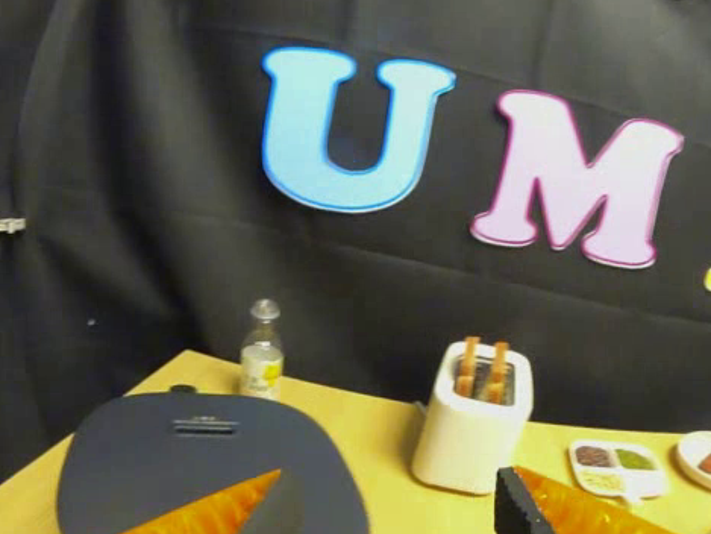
The camera depth at pixel (666, 442) is 27.9 in.
The distance from the camera to pixel (622, 111) comes out to 28.4 in.
The distance from the camera to pixel (340, 122) comes out to 31.4 in.
The z-distance from the camera to pixel (525, 461) is 26.0 in.
With pixel (593, 487) set to zero depth, pixel (608, 387) sits at 10.6 in.
The camera sees pixel (493, 437) at a depth of 21.2 in.
distance from pixel (525, 461) to pixel (340, 122) is roughly 27.2 in
The direct distance between pixel (608, 387) and pixel (493, 437) works out to 17.6 in.
